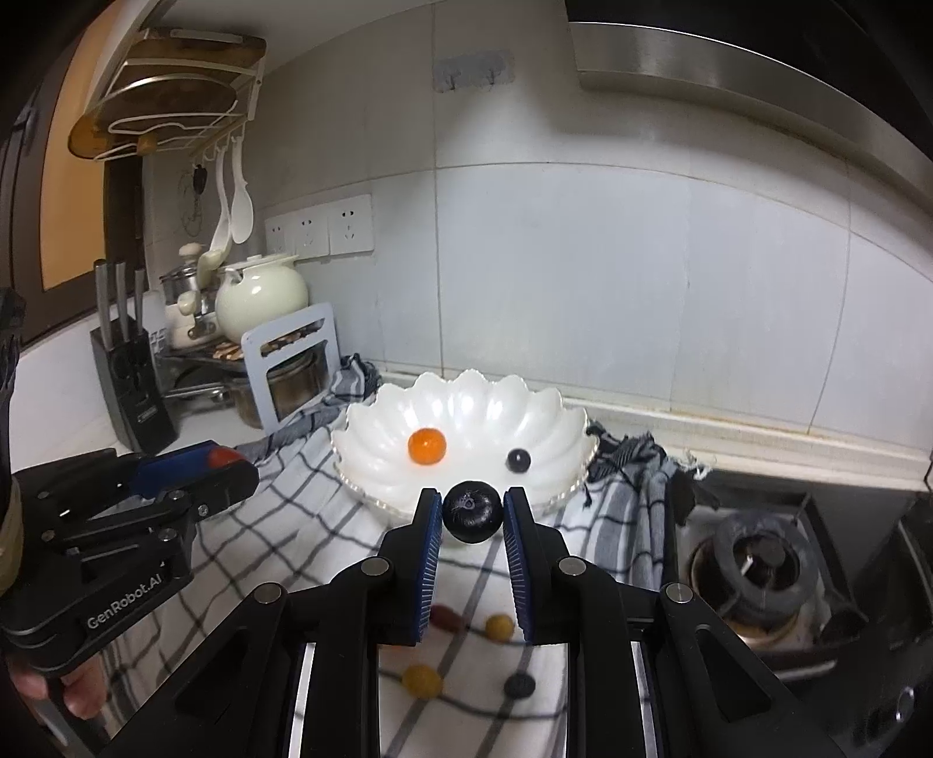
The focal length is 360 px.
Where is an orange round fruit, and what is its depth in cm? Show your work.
Location: (425, 446)
Endpoints: (408, 449), (445, 443)
Span in the image = √((445 − 408)² + (449 − 443)²) = 37 px
True span ≈ 4.3 cm
Depth = focal length × true span / span in the image = 360 × 4.3 / 37 = 41.8 cm
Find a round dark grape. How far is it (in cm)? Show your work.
Location: (471, 511)
Endpoints: (472, 481), (472, 543)
Span in the image = 543 − 481 = 62 px
True span ≈ 2.2 cm
Depth = focal length × true span / span in the image = 360 × 2.2 / 62 = 12.8 cm
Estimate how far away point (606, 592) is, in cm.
6.3
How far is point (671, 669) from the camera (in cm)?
4.4
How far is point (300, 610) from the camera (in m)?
0.061
